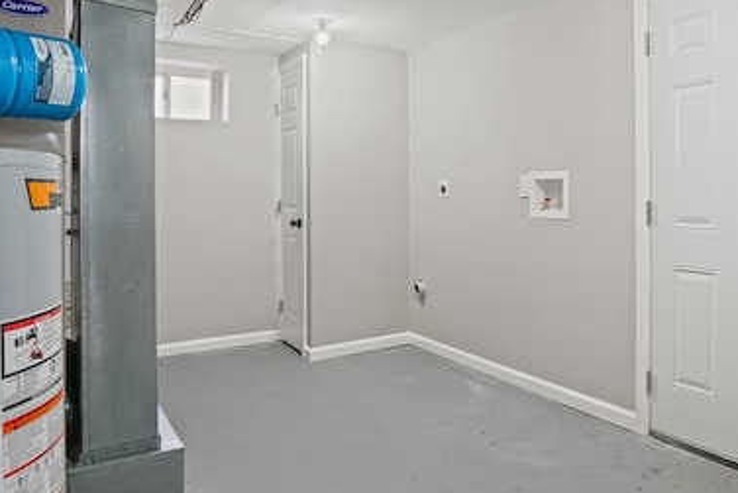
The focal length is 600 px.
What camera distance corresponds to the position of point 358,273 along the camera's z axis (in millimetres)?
4559

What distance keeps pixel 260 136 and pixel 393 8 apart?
5.71 feet

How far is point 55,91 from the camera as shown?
154 centimetres

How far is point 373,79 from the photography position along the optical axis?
14.7ft

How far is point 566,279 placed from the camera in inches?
129

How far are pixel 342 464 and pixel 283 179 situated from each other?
260 cm

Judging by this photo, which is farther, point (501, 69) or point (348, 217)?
point (348, 217)

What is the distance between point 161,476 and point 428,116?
10.1 feet

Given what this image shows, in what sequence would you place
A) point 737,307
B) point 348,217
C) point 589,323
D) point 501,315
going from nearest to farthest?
point 737,307
point 589,323
point 501,315
point 348,217

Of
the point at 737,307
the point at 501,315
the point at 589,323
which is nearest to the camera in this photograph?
the point at 737,307

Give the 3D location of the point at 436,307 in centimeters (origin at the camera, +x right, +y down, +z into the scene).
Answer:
(51, 44, 443)

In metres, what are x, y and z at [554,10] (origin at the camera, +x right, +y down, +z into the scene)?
(1.05, -1.34, 3.19)

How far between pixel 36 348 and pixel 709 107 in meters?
2.51

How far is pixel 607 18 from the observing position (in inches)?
113

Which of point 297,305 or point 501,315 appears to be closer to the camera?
point 501,315

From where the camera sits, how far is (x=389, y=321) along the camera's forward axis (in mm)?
4709

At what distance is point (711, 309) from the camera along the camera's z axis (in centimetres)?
248

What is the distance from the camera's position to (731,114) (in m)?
2.31

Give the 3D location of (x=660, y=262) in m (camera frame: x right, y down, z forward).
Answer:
(1.38, 0.08, 2.69)

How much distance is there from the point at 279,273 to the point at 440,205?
57.2 inches

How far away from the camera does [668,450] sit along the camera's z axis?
2.65m

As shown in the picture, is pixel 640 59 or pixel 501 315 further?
pixel 501 315

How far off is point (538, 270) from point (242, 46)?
9.06 ft
